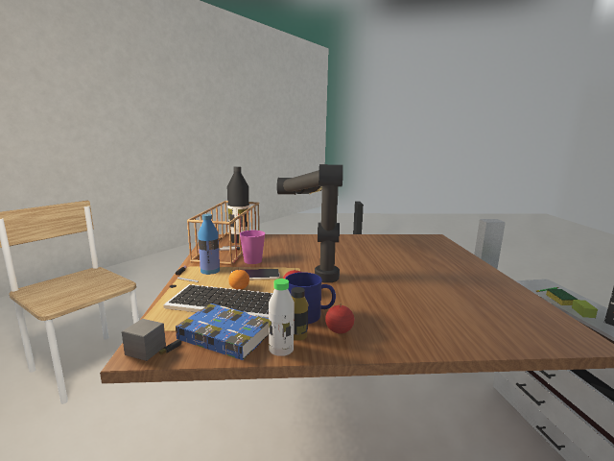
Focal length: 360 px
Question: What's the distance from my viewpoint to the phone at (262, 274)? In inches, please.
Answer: 45.0 inches

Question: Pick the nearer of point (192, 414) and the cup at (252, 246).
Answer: the cup at (252, 246)

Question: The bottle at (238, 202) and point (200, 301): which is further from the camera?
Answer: the bottle at (238, 202)

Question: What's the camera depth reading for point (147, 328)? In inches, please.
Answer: 28.8 inches

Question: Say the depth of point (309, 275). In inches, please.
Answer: 36.4 inches

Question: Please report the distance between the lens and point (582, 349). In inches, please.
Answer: 31.1 inches

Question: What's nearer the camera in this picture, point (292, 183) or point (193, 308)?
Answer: point (193, 308)

